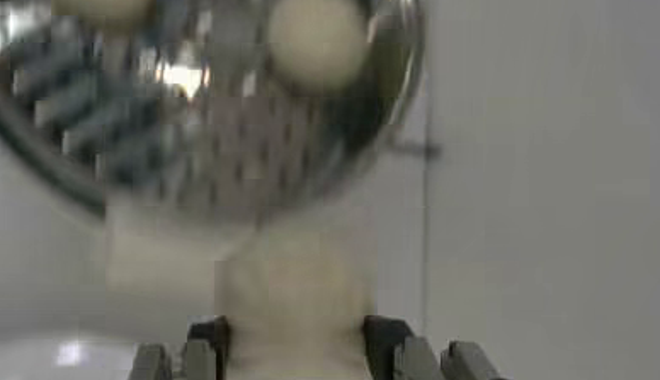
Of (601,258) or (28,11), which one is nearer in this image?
(28,11)

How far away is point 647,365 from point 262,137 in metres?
0.319

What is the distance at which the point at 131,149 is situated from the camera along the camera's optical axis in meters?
0.352

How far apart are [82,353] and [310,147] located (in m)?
0.244

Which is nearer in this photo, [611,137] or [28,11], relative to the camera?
[28,11]

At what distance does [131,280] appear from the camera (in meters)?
0.297

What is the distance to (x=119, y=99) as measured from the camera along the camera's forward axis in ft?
1.163

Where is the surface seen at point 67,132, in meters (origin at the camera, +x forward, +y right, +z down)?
(0.333, -0.163, -0.036)

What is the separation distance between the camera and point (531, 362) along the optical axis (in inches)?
19.70

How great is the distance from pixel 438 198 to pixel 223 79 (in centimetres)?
32.2

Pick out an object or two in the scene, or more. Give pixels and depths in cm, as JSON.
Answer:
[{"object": "steamer", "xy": [152, 120], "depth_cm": 36.2}]

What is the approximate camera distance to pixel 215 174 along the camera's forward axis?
376mm

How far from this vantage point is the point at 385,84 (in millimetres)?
405

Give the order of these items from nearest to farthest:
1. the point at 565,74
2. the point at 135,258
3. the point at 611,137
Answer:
1. the point at 135,258
2. the point at 611,137
3. the point at 565,74

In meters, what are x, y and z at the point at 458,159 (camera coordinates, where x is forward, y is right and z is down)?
(0.618, 0.135, -0.032)

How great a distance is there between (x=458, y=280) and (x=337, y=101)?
0.853 feet

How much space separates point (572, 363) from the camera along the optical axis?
46.8 centimetres

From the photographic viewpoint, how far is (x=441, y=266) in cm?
61.2
